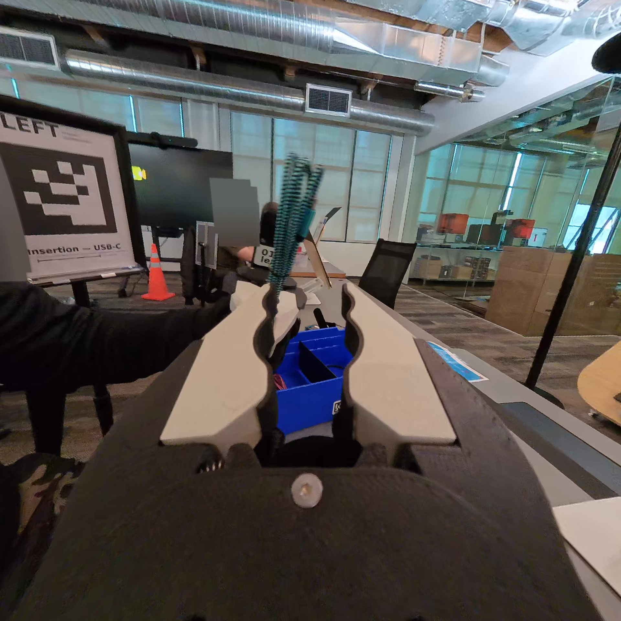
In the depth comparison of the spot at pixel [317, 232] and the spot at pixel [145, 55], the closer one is the spot at pixel [317, 232].
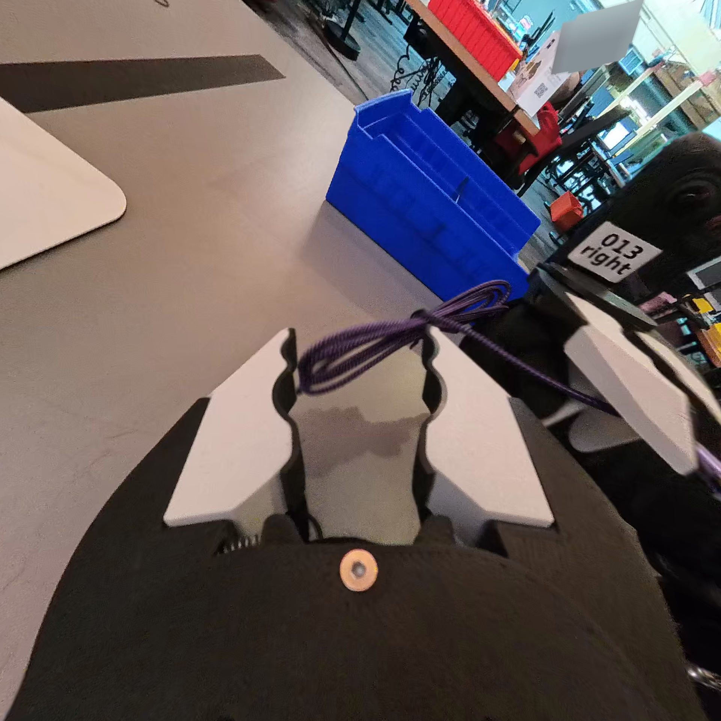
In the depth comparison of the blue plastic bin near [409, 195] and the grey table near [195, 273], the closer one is the grey table.
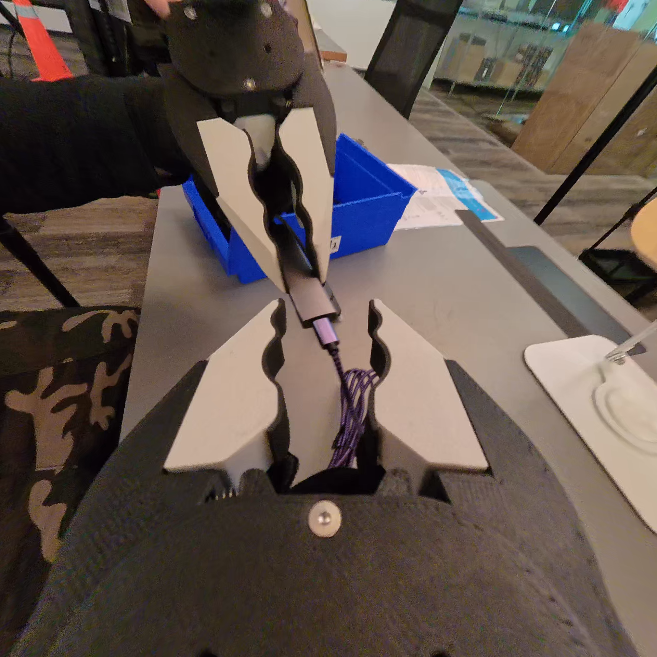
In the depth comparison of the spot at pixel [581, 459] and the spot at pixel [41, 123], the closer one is the spot at pixel [41, 123].
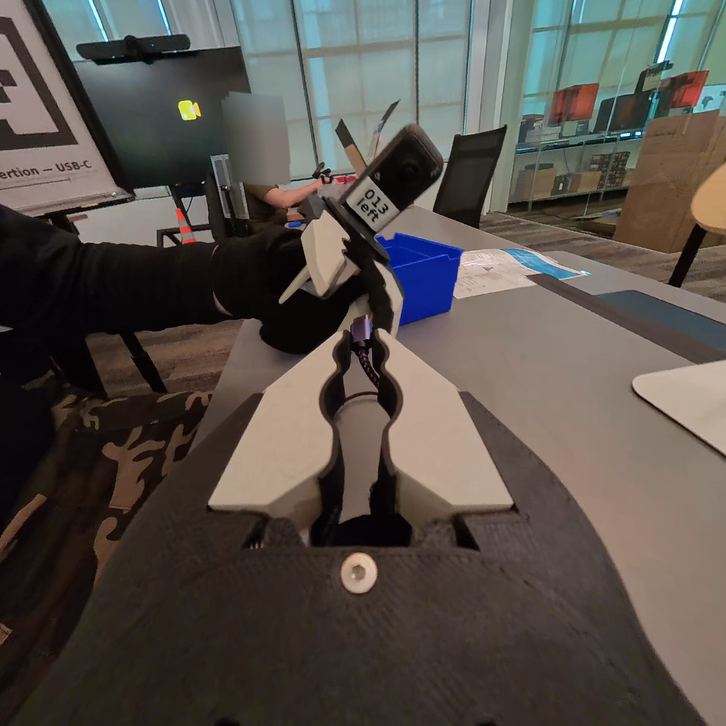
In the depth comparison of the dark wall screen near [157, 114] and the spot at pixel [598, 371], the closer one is the spot at pixel [598, 371].
